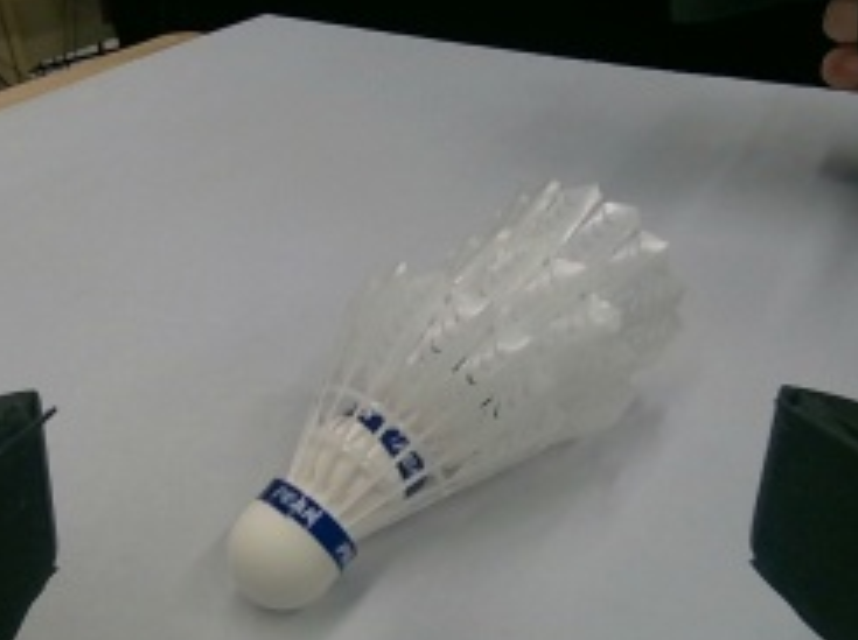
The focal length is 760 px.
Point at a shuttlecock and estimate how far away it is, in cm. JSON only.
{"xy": [471, 393], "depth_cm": 17.6}
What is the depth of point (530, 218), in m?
0.204
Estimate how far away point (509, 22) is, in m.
1.133
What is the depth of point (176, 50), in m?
0.546
